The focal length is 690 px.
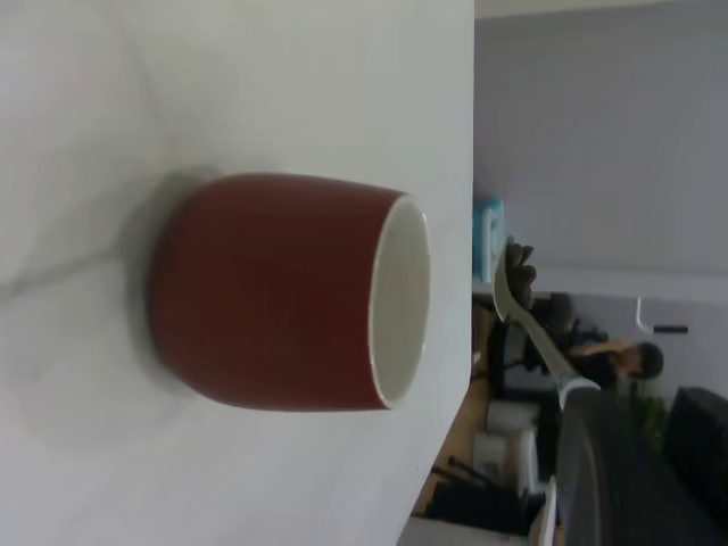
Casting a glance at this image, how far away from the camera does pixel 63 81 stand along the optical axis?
0.211m

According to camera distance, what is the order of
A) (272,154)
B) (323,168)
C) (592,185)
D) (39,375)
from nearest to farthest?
(39,375) < (272,154) < (323,168) < (592,185)

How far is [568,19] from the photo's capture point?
1.214 meters

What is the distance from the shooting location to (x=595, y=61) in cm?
121.8

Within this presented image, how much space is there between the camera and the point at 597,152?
1268 millimetres

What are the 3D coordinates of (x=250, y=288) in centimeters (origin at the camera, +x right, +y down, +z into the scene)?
(-3.8, 0.2, 22.2)

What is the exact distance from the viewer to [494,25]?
1265mm

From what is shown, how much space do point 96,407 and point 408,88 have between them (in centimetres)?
35.2

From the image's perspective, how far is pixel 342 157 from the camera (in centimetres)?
40.1

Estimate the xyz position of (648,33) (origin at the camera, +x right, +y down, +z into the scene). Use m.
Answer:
(0.462, -0.414, 1.173)

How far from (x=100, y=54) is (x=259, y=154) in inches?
3.91

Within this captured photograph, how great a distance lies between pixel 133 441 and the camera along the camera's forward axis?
0.829 ft

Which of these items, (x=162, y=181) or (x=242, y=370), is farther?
(x=162, y=181)

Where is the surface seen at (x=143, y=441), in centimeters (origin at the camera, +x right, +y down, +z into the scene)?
(-8.3, 5.9, 25.7)

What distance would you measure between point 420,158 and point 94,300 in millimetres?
352

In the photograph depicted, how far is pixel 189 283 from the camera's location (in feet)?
0.768

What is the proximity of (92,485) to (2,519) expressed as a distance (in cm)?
3.6

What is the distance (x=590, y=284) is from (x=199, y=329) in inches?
47.63

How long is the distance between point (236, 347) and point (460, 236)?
0.473 meters

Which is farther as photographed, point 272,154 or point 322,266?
point 272,154

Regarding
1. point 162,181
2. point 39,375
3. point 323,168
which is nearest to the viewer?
point 39,375

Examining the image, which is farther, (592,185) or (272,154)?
(592,185)

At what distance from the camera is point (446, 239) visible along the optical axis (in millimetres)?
631
